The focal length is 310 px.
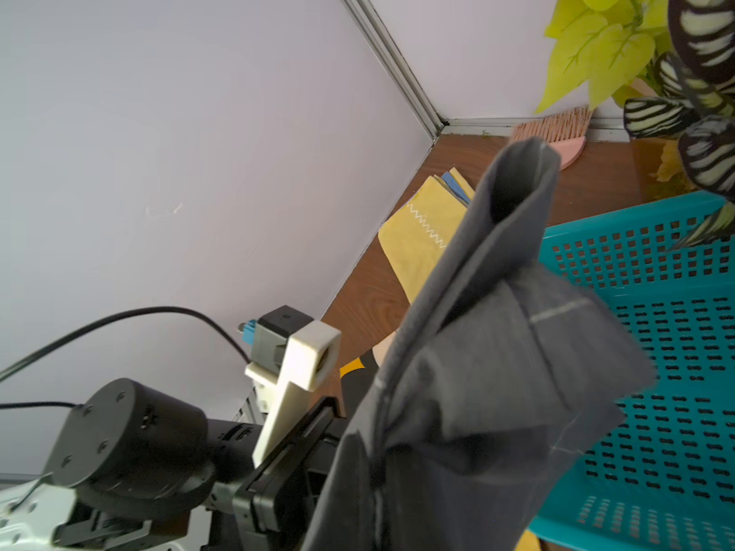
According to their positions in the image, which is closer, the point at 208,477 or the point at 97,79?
the point at 208,477

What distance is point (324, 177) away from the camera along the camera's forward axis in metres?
0.636

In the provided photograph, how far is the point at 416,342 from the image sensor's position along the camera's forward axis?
0.278 ft

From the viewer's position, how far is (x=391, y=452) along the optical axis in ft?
0.248

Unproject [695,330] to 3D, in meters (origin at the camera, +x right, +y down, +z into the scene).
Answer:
(0.318, 0.050, 0.313)

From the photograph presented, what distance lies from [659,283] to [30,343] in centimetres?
86.9

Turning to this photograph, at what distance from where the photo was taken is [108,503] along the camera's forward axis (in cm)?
17.6

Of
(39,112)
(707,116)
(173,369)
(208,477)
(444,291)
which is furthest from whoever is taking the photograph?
(173,369)

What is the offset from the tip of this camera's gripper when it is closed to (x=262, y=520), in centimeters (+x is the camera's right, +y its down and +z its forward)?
(-5.5, 7.6, 7.4)

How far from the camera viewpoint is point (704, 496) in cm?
26.5

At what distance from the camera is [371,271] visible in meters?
0.654

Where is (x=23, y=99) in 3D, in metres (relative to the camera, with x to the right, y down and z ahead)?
(-0.457, -0.217, 0.391)

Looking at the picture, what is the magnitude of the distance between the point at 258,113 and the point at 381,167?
0.278 meters

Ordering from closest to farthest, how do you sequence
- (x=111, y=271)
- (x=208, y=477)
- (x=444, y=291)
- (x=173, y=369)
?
(x=444, y=291), (x=208, y=477), (x=111, y=271), (x=173, y=369)

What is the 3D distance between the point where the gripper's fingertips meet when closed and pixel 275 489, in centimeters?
10.6

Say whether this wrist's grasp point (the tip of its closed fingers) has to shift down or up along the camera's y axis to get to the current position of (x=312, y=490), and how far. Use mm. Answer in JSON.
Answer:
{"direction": "down", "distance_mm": 70}

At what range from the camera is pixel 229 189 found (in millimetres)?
552

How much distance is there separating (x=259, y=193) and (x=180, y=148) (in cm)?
14.2

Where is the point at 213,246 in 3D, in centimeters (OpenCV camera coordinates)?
(-29.0, -5.0, 56.9)

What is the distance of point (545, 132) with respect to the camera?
0.511 meters

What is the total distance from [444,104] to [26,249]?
764 mm

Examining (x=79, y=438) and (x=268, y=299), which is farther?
(x=268, y=299)

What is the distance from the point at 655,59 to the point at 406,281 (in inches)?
16.04

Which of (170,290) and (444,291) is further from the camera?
(170,290)

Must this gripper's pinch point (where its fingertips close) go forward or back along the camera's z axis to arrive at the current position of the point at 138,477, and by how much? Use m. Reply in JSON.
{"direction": "forward", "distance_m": 0.084}

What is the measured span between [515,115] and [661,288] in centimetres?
36.6

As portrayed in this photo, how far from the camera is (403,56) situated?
1.977 ft
